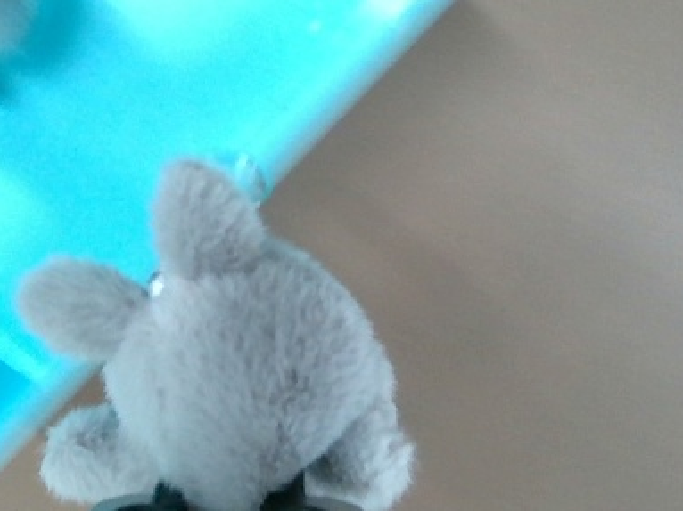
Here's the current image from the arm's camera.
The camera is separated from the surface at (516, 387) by 0.380m.
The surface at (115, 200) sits 0.345m from the camera.
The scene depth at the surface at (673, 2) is 0.314m.
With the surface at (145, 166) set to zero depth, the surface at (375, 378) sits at -0.195m.
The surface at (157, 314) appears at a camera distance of 0.138m.
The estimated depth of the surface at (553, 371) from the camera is 0.376m.
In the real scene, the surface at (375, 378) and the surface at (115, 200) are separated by 0.242m, point to point.
